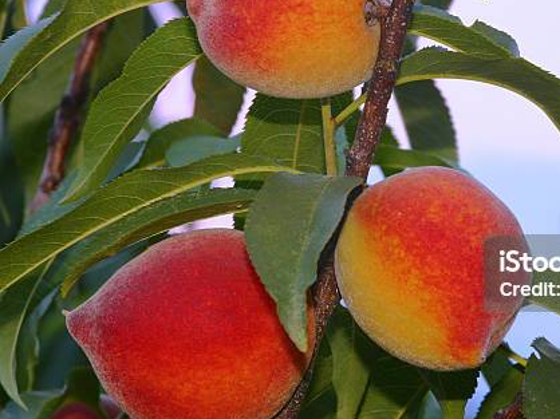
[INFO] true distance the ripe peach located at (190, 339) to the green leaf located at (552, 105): 15 cm
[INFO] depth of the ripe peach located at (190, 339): 56 cm
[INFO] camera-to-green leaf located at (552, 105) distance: 60 cm
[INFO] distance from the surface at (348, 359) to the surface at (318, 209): 11 cm
